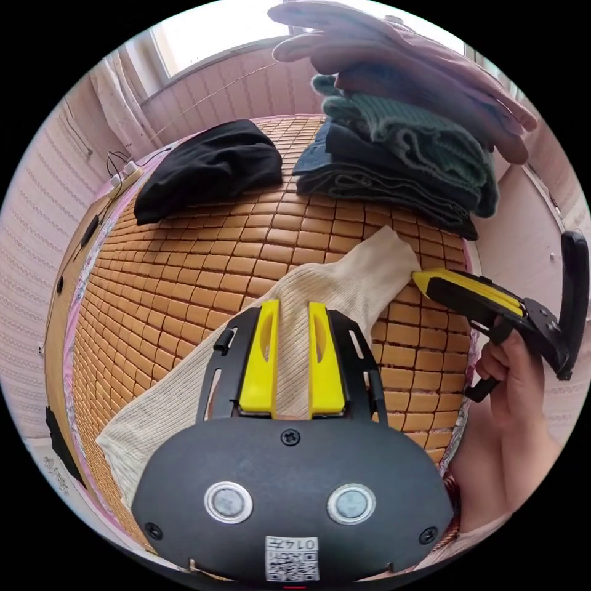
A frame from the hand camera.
i need the depth for the surface at <367, 298>
approx. 19.3 centimetres
What's the distance from my viewpoint to the surface at <263, 152>?
approx. 24.9 centimetres
What is the distance between the camera and the surface at <197, 256>?
approx. 24.0 centimetres
